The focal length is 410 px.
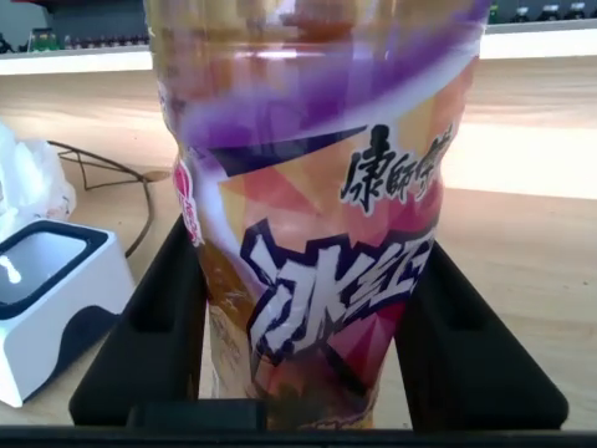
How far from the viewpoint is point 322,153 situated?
6.5 cm

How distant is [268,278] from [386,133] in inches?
1.30

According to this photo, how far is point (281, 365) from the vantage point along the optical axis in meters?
0.088

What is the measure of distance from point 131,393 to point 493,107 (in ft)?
1.522

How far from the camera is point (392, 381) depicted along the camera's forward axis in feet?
0.821

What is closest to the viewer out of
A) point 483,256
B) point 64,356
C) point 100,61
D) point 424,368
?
point 424,368

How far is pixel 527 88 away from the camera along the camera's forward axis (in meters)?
0.423

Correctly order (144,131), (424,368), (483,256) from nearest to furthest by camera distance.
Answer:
(424,368), (483,256), (144,131)

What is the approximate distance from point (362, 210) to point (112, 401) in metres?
0.052

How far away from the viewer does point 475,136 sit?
46.1 cm

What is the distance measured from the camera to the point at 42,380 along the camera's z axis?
0.238m

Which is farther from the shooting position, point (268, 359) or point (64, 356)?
point (64, 356)

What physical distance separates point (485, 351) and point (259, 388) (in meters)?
0.048

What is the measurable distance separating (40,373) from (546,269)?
37.2 centimetres

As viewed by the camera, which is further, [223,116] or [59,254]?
[59,254]

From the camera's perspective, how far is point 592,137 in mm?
420

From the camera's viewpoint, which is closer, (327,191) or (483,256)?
(327,191)

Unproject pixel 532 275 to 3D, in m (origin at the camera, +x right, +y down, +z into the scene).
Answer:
(0.182, 0.041, 0.338)

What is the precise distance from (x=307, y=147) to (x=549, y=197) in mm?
466

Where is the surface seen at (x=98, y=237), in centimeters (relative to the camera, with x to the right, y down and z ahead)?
(-14.2, 1.0, 28.1)

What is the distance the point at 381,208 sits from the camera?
0.072 meters

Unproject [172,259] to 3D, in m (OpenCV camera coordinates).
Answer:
(-0.031, 0.009, 0.098)

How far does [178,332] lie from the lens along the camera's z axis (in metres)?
0.079
